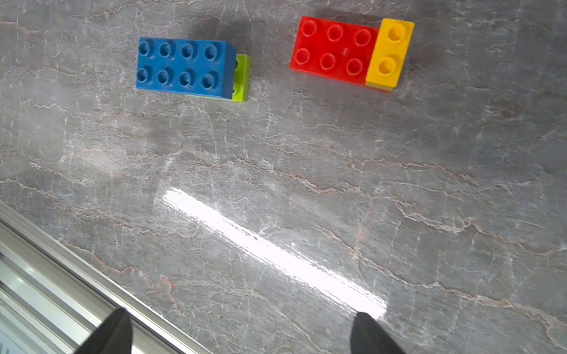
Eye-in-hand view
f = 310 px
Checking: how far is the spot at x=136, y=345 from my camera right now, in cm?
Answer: 27.4 centimeters
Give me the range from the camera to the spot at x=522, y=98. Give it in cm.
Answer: 19.6 centimeters
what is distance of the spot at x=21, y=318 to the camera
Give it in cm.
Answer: 30.7 centimeters
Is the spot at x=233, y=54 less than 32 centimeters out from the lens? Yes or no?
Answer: Yes
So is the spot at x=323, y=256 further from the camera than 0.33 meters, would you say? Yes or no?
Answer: No
